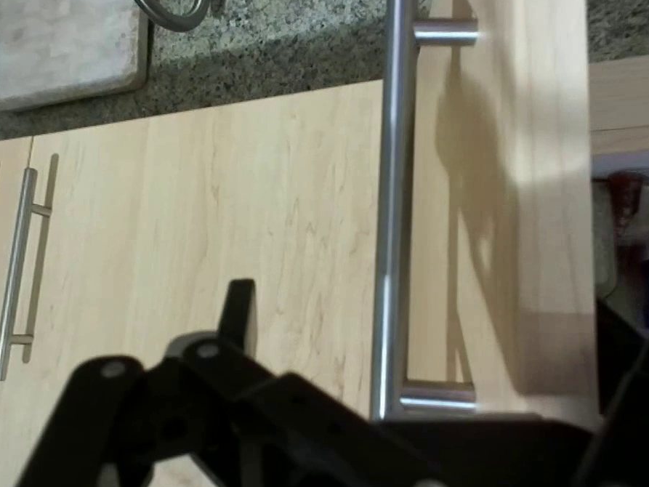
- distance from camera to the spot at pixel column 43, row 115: 1049 mm
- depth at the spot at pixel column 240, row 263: 431 mm
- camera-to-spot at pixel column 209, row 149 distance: 468 mm
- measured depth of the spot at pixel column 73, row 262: 507 mm
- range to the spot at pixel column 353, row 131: 416 mm
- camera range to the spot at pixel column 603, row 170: 375 mm
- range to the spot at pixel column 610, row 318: 134 mm
